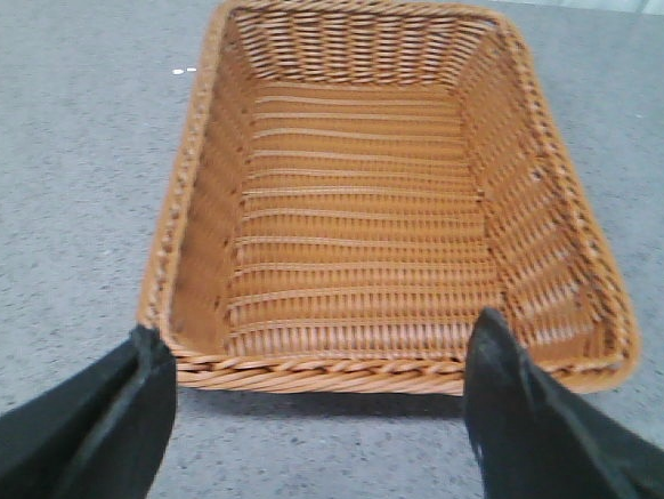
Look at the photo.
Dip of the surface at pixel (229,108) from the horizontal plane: 68 deg
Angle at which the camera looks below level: 50 deg
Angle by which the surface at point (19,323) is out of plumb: 90 deg
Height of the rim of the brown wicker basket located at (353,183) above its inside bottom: 5.3 centimetres
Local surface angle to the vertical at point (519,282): 34 deg
